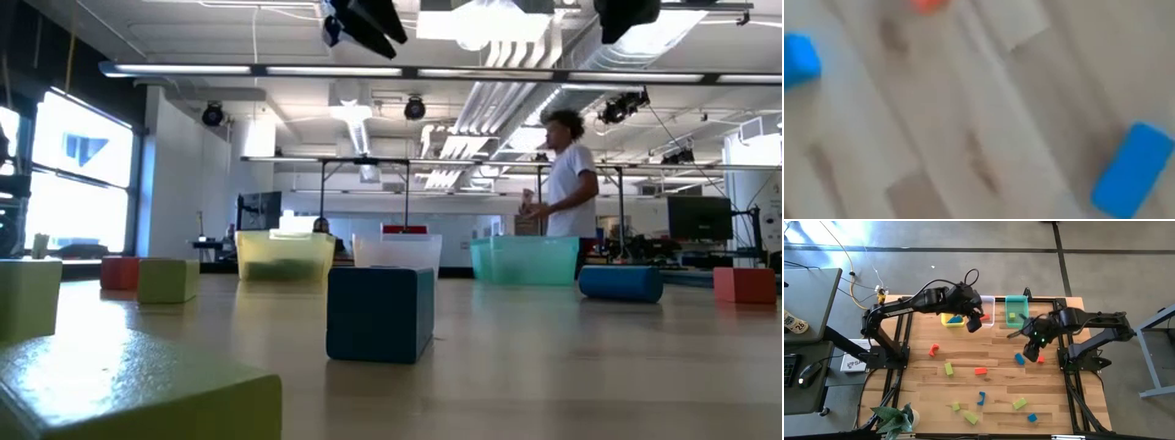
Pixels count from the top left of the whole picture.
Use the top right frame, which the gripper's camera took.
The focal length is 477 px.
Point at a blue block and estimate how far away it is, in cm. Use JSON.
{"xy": [1133, 169], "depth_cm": 31.4}
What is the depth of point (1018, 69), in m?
0.350
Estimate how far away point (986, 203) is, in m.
0.366
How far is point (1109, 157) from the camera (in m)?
0.340
